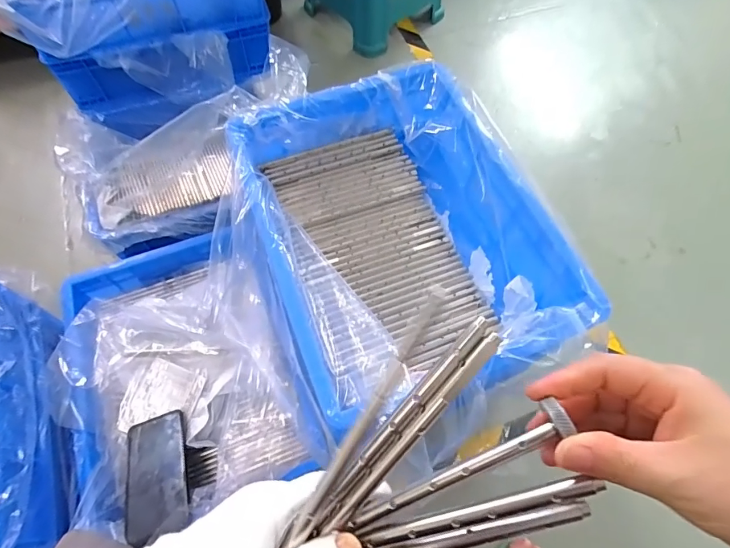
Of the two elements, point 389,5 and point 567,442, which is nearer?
point 567,442

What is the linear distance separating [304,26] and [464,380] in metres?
1.24

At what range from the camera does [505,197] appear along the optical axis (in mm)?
524

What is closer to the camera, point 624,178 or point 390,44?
point 624,178

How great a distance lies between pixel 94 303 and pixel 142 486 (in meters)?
0.29

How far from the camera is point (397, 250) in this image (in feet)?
1.87

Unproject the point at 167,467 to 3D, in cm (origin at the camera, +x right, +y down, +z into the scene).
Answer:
(-26.4, 25.8, 57.2)

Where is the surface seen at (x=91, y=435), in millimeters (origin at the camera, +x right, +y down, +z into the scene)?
(-369, 218, 579)

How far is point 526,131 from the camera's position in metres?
1.00

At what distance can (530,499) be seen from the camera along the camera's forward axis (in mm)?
210

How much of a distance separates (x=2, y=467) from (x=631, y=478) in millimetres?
590

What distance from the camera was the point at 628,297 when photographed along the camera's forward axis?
80.2 centimetres

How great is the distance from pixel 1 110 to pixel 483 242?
1.14 metres

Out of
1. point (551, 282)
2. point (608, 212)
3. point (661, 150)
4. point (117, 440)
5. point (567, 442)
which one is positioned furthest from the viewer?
point (661, 150)

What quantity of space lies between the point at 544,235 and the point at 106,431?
631 mm

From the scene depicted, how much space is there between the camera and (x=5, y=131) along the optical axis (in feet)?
3.22

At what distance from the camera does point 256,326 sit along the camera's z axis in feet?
2.11

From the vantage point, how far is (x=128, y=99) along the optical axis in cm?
85.0

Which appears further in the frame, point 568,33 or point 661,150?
point 568,33

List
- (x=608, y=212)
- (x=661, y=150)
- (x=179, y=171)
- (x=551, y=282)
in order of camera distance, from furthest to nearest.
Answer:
(x=661, y=150)
(x=608, y=212)
(x=179, y=171)
(x=551, y=282)

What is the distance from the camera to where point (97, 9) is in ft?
2.23

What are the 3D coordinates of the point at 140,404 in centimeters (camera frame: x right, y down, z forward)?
(-32.8, 19.1, 62.8)

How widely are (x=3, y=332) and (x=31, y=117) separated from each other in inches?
28.09
